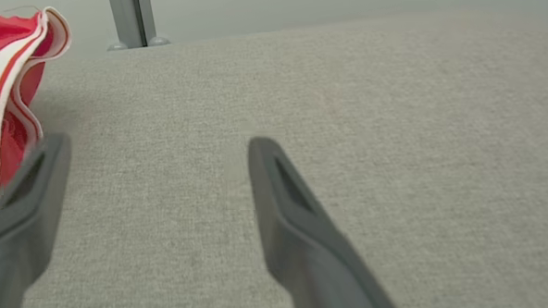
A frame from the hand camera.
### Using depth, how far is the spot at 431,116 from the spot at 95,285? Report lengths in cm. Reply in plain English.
The real-world distance between the spot at 431,116 and the spot at 95,285 is approximately 22.8 centimetres.

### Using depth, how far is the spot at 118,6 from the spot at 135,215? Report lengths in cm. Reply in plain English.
The real-world distance between the spot at 118,6 and the spot at 135,215 is approximately 52.7 centimetres.

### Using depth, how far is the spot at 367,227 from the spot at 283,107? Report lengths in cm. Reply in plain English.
The real-world distance between the spot at 367,227 and the spot at 283,107 is approximately 11.2 centimetres.

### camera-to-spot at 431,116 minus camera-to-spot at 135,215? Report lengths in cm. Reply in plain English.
Behind the spot at 135,215, at a greater camera distance, sits the spot at 431,116, by 7.5 centimetres.

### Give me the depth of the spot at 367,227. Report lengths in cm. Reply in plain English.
The distance between the lens and the spot at 367,227 is 24.0 centimetres.

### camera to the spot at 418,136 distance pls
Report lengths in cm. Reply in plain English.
In camera coordinates, the spot at 418,136 has a depth of 29.7 centimetres.

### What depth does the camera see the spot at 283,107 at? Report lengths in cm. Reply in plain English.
The distance between the lens and the spot at 283,107 is 32.0 centimetres.

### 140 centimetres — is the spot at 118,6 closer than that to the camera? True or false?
true

